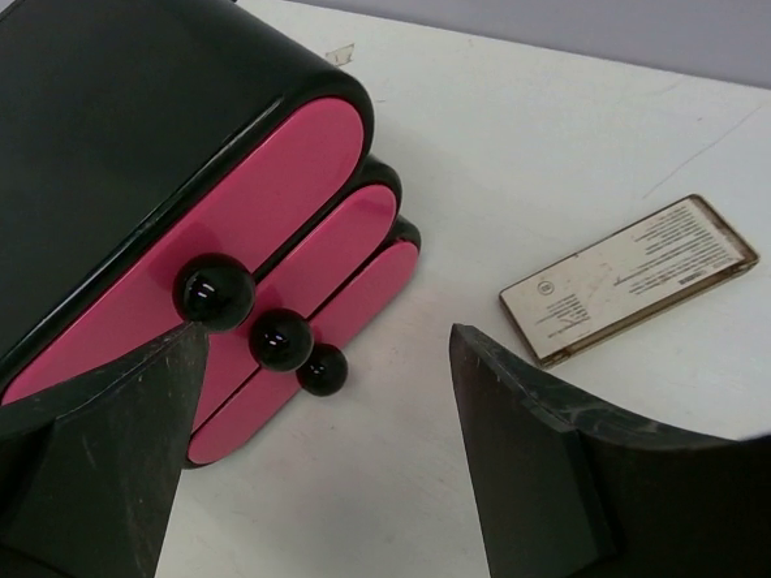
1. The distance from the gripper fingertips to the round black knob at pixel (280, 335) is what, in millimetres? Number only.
91
